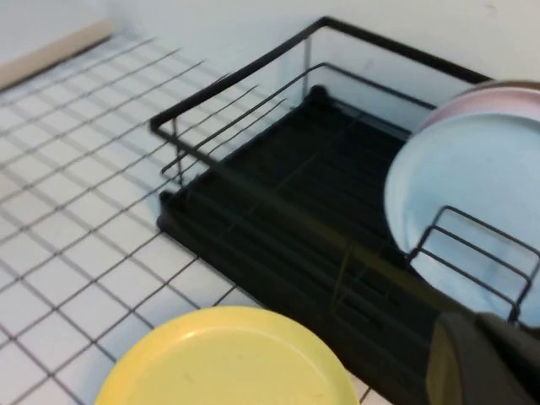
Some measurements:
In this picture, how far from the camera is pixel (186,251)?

I'd estimate 0.490 m.

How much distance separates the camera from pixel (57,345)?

0.413 m or so.

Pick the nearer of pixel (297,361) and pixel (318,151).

The closer one is pixel (297,361).

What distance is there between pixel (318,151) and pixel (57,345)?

Roughly 0.341 m in a straight line.

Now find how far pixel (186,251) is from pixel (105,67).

0.355 m

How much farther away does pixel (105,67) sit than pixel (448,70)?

0.184 m.

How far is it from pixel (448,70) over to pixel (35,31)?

About 0.571 m, straight-line.

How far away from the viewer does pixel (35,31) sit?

It's 0.741 m away.

